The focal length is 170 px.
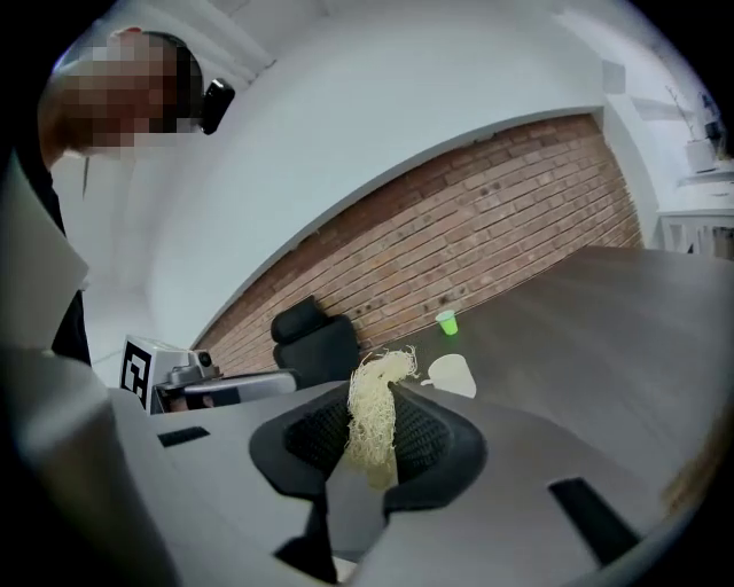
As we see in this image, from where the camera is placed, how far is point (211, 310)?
1.086 metres

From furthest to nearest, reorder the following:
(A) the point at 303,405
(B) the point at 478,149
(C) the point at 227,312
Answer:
(C) the point at 227,312 > (B) the point at 478,149 > (A) the point at 303,405

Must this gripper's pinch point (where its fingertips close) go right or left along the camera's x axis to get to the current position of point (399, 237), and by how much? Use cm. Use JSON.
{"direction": "right", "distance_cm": 14.9}

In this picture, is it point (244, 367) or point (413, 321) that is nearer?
point (413, 321)

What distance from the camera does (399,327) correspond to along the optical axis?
2.918 feet

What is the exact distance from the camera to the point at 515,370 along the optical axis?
0.326m

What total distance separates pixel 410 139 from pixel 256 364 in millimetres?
1821

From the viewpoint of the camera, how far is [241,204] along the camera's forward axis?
31.77 inches

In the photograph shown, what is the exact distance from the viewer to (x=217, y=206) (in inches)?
33.77

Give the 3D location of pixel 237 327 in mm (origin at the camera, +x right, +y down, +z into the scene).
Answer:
(-1107, 254, 1239)

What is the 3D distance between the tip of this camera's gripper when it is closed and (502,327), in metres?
0.613

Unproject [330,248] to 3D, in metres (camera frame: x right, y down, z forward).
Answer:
(-0.208, -0.260, 0.889)

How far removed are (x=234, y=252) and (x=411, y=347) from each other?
1139 millimetres

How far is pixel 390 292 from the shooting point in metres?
0.864

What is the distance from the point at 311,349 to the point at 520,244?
1.189 meters

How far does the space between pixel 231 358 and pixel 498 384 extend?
6.621 feet

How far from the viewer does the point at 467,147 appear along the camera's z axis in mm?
618

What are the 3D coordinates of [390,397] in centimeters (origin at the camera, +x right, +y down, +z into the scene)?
(1.2, 5.9, 9.3)

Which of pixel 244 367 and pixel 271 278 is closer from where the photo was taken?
pixel 271 278

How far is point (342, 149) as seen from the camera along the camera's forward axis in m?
0.625

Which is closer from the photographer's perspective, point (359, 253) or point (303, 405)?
point (303, 405)

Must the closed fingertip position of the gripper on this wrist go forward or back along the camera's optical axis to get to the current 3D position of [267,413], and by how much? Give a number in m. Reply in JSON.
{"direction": "back", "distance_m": 0.050}

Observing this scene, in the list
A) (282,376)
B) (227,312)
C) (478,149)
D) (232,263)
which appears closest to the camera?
(282,376)

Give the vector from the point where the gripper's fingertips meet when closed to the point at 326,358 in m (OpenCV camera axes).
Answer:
(-0.222, 0.269, 0.762)

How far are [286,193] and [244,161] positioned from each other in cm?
45.5

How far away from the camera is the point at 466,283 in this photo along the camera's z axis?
0.763 m

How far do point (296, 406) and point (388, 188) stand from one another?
905mm
